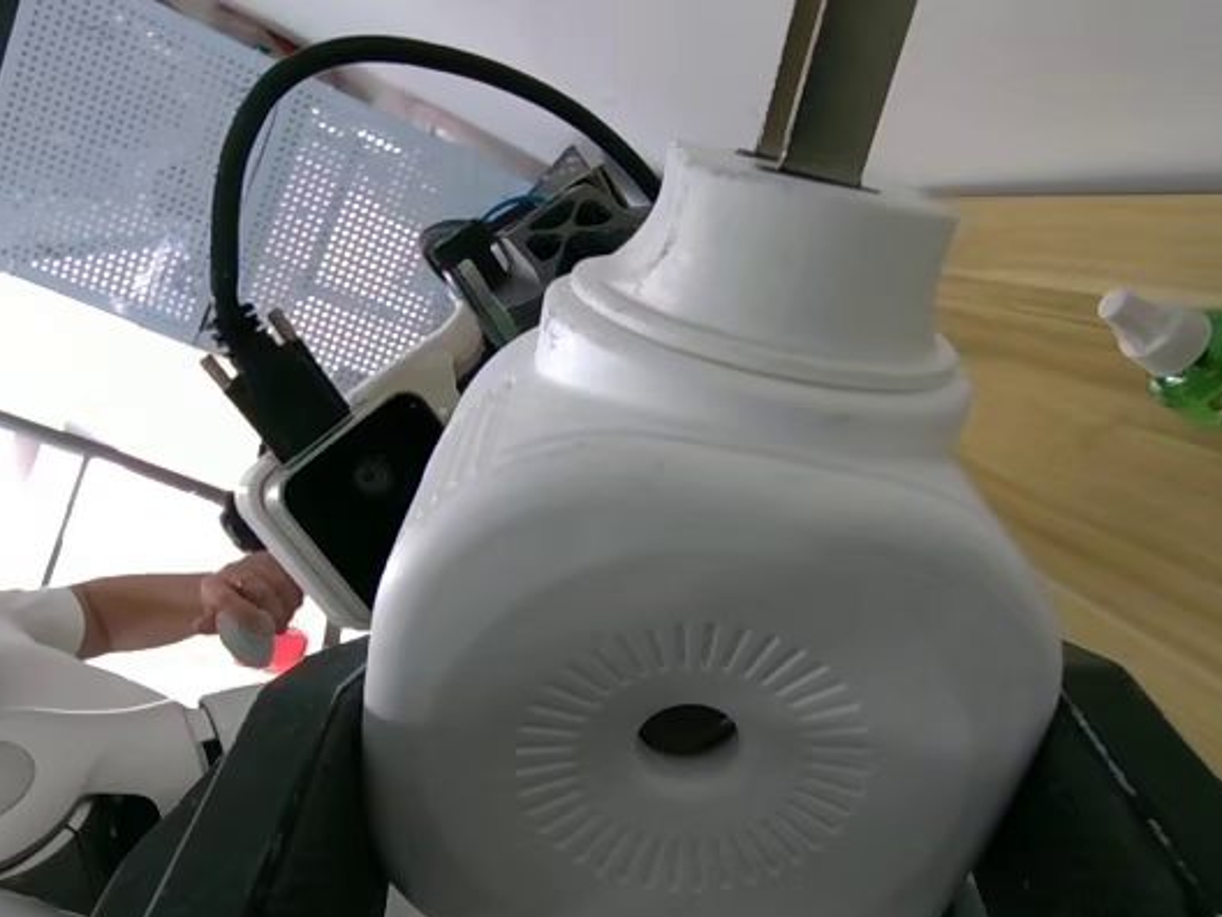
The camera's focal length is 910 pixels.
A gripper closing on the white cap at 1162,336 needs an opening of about 2.4cm.
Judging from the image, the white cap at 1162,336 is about 3.6cm long.
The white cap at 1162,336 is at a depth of 34.0cm.
